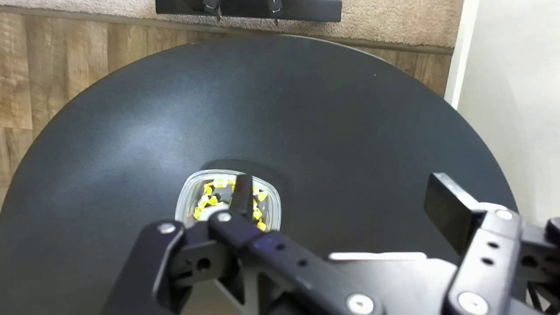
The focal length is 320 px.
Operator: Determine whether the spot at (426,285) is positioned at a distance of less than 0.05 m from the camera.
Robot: Nope
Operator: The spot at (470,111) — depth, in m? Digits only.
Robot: 1.32
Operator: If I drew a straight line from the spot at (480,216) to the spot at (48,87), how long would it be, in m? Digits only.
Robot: 1.78
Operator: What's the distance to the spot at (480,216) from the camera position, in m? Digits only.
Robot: 0.12
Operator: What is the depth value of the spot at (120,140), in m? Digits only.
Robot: 0.58
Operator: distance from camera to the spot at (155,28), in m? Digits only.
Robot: 1.41
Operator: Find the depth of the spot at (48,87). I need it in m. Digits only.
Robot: 1.45
